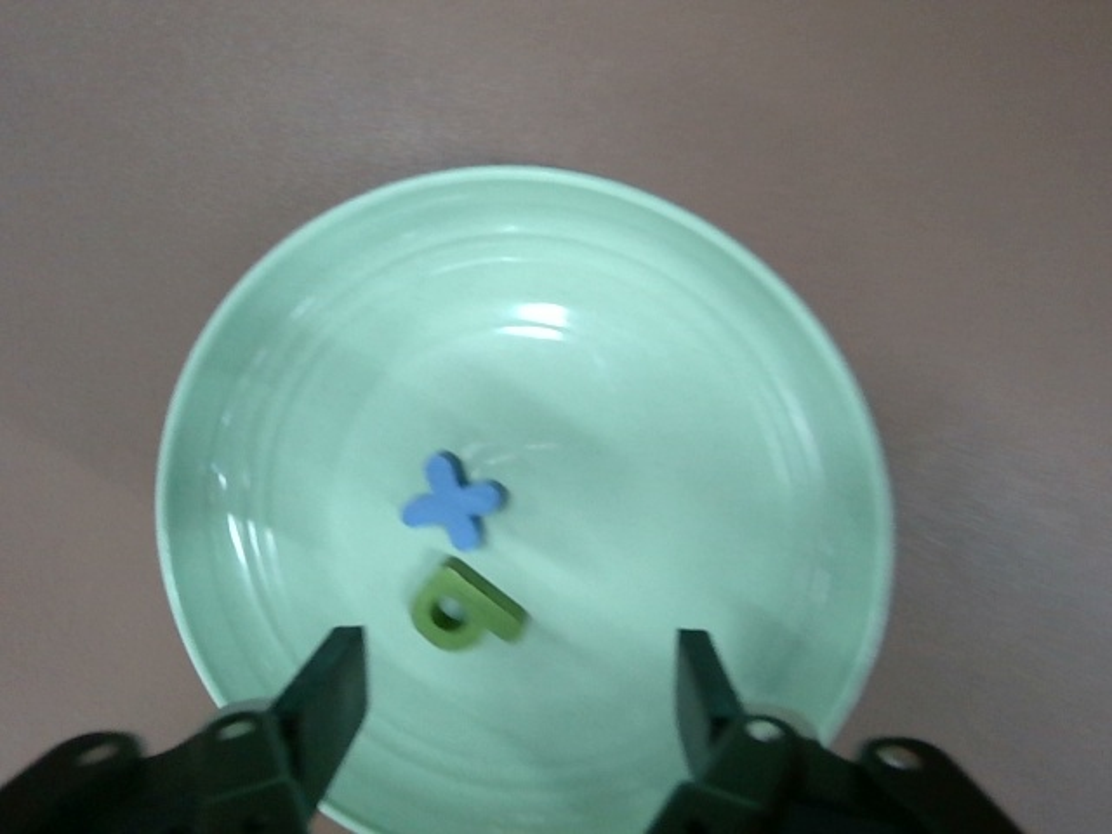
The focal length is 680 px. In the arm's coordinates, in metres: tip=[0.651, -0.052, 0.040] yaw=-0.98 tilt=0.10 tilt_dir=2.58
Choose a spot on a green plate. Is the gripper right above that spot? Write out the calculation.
Green plate: pixel (553, 329)
Going straight down, the gripper lands at: (540, 611)
Offset right in the picture ≈ 0.006 m
Offset up in the picture ≈ 0.085 m
Picture right, in the arm's axes = (cos(yaw), sin(yaw)) = (cos(-0.98), sin(-0.98)) = (0.557, -0.830)
Picture up, in the arm's axes = (-sin(yaw), cos(yaw)) = (0.830, 0.557)
Move = offset right × picture right + offset up × picture up = 0.006 × (0.557, -0.830) + 0.085 × (0.830, 0.557) = (0.074, 0.042) m
Goal = tip + move = (0.651, -0.052) + (0.074, 0.042) = (0.725, -0.010) m
Length of the move = √(0.074² + 0.042²) = 0.085 m
Lined up (within 0.02 m)? 0.085 ≥ 0.02, so no
